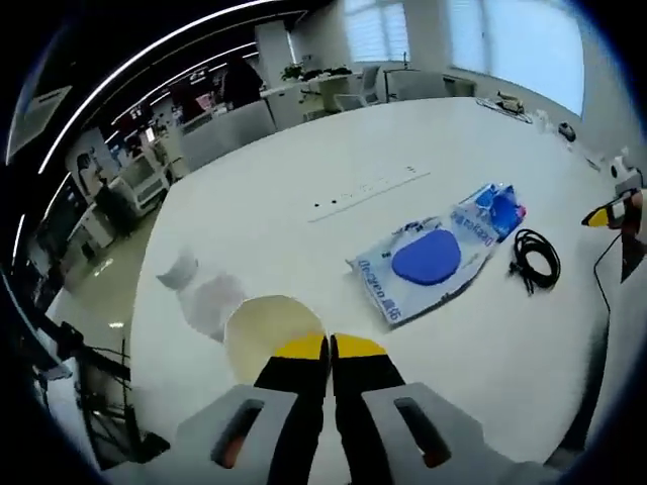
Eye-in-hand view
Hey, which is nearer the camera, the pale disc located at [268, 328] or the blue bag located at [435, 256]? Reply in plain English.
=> The pale disc, by the look of it.
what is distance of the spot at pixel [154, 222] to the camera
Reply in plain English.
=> I'd say 84.5 inches.
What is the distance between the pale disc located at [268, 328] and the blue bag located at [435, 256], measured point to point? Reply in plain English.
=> Just about 9.4 inches.
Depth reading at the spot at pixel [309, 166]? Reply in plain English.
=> The depth is 20.6 inches.
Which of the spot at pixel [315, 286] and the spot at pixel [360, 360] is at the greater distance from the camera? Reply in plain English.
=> Farther: the spot at pixel [315, 286]
